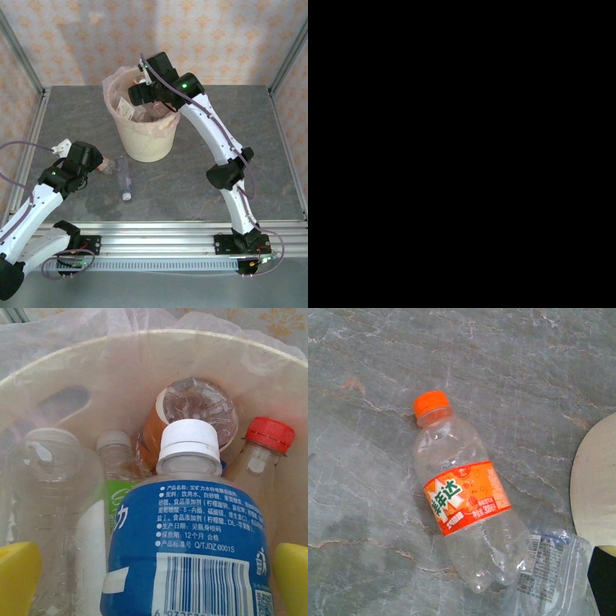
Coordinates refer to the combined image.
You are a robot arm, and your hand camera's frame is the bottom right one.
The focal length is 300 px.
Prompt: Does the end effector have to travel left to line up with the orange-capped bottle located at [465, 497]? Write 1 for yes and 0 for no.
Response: 0

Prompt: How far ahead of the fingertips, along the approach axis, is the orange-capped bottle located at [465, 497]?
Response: 10.4 cm

